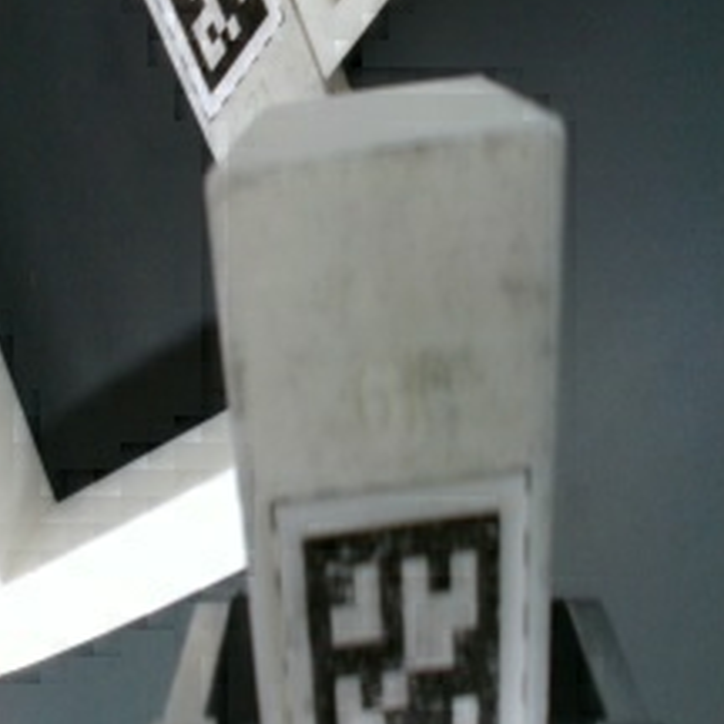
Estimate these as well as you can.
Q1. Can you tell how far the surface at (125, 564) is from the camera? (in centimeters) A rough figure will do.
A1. 18

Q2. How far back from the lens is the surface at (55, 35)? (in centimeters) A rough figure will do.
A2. 17

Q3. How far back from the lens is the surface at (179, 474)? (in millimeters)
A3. 176

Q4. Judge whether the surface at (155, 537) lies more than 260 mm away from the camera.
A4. no

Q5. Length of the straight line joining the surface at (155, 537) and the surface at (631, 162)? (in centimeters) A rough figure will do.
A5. 16

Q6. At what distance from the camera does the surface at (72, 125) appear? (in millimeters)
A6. 174

